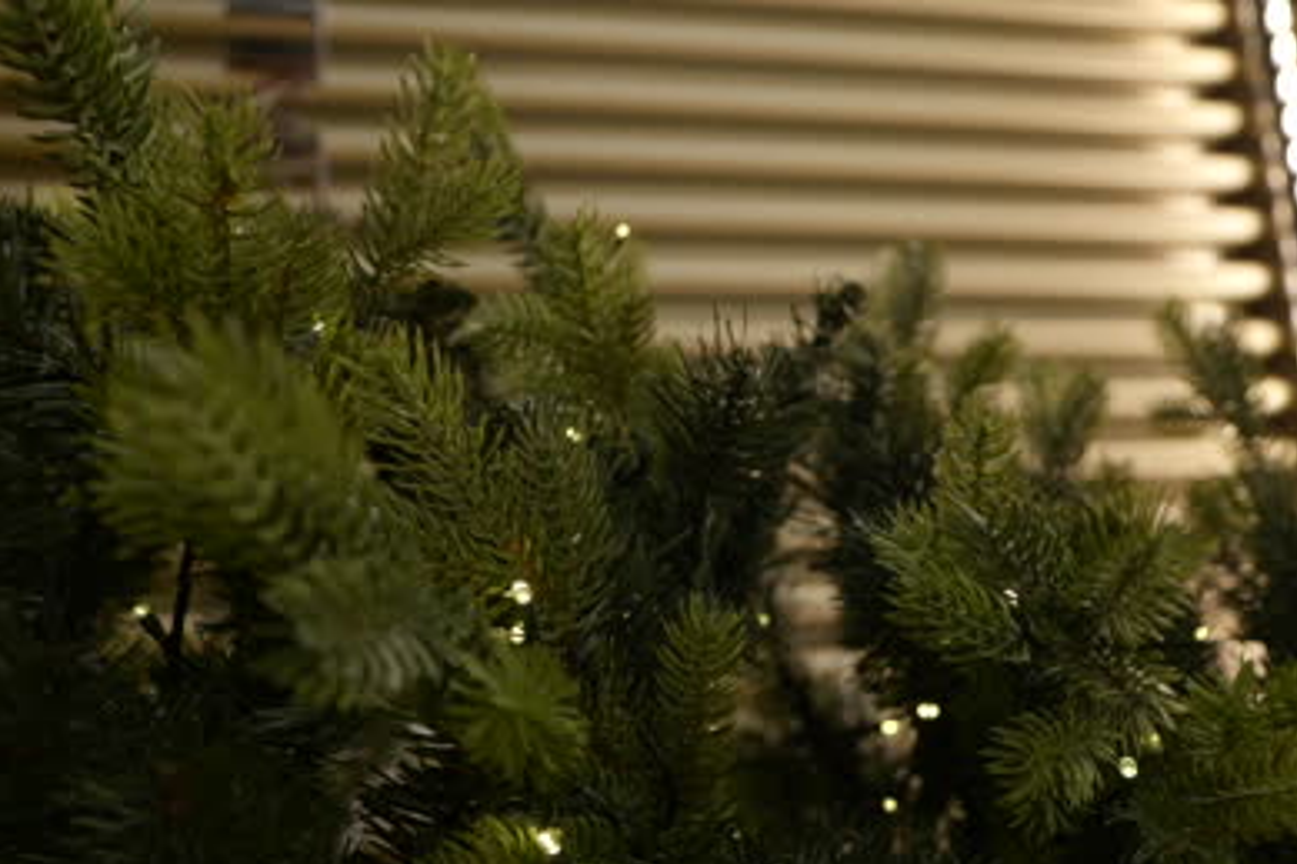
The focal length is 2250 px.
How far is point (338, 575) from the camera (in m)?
0.582
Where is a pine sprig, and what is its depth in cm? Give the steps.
Position in the image: (235, 458)
Edge pixels: (108, 395), (388, 535)
Apparent size = √((388 − 108)² + (535 − 395)²) = 313 px
Real size ≈ 8.0 cm
Distance = focal length × real size / apparent size = 2250 × 8.0 / 313 = 57.5 cm
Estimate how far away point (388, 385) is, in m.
0.719
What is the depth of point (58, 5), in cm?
70.4
